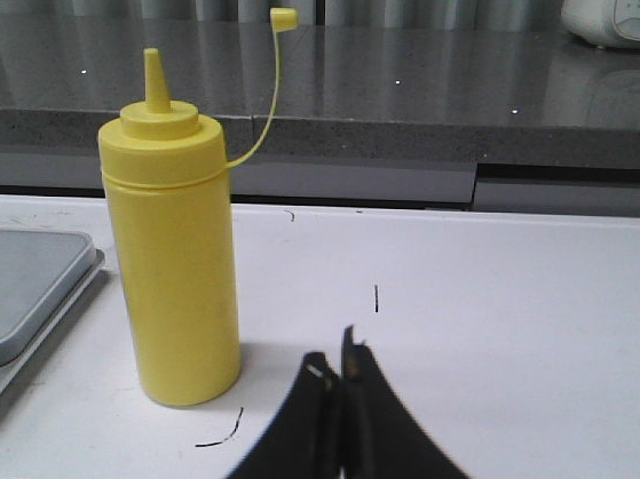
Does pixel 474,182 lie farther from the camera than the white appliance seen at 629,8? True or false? False.
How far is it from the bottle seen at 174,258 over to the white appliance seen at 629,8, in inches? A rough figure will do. Roughly 33 in.
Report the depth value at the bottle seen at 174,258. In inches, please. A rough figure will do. The bottle seen at 174,258 sits about 12 in away.
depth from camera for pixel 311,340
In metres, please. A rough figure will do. Depth: 0.40 m.
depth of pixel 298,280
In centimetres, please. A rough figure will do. Approximately 47 cm.
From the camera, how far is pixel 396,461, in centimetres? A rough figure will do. It's roughly 7 cm from the lens.
